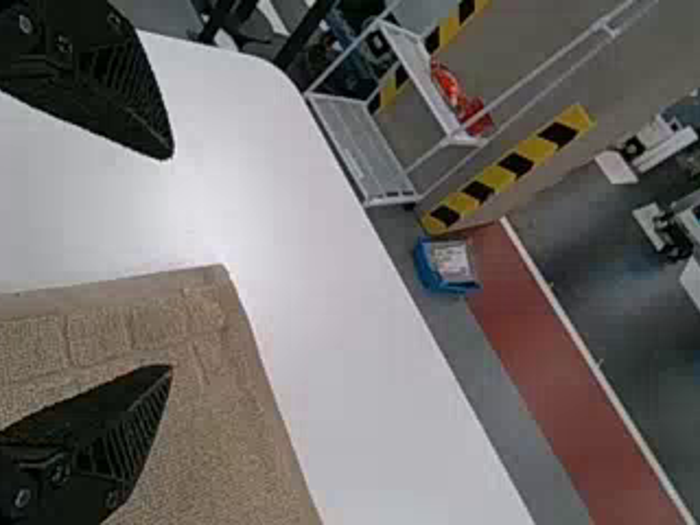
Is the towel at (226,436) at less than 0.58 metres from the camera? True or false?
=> True
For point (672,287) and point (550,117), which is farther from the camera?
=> Point (672,287)
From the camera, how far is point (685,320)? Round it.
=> 4.6 metres
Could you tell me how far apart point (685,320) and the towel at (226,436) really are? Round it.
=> 5.5 metres
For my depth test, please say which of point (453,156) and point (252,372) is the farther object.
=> Point (453,156)
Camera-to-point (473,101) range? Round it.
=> 1.8 metres
